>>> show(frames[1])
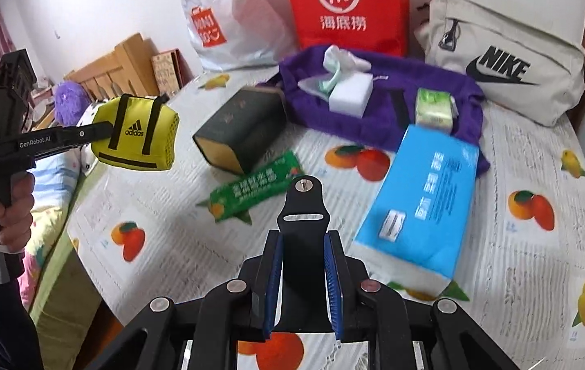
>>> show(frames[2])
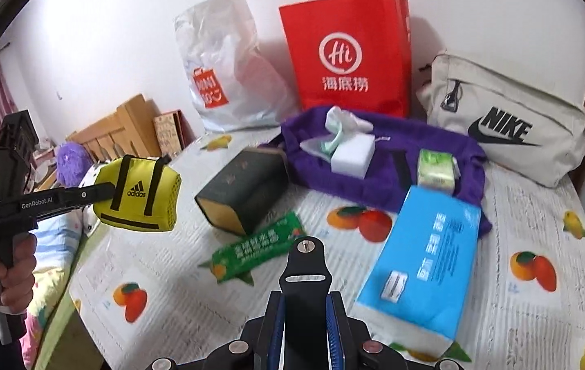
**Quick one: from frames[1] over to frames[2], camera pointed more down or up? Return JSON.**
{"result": "up"}

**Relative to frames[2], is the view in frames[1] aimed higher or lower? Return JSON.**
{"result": "lower"}

